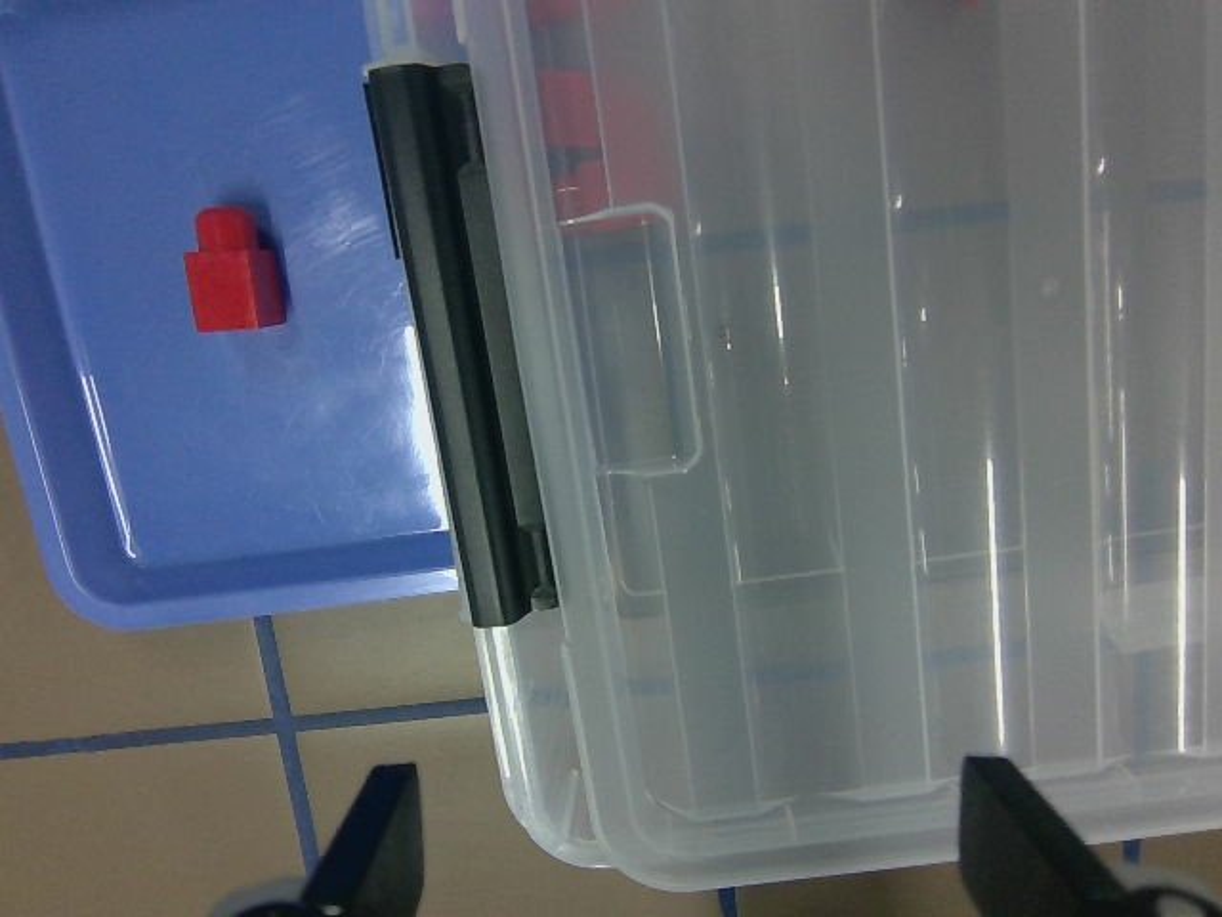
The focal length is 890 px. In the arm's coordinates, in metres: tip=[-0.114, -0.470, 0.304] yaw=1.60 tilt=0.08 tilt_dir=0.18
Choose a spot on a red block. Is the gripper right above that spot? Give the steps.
Red block: at (231, 272)
Spot straight below the gripper: (636, 461)
Offset right in the image ≈ -0.185 m
Offset up in the image ≈ 0.099 m
Image right, in the arm's axes = (cos(yaw), sin(yaw)) = (cos(1.60), sin(1.60)) = (-0.029, 1.000)
Image up, in the arm's axes = (-sin(yaw), cos(yaw)) = (-1.000, -0.029)
Move = offset right × image right + offset up × image up = -0.185 × (-0.029, 1.000) + 0.099 × (-1.000, -0.029) = (-0.094, -0.188) m
Target = tip + move = (-0.114, -0.470) + (-0.094, -0.188) = (-0.208, -0.658) m
Distance to move = √((-0.094)² + (-0.188)²) = 0.210 m
Lined up (within 0.02 m)? 0.210 ≥ 0.02, so no
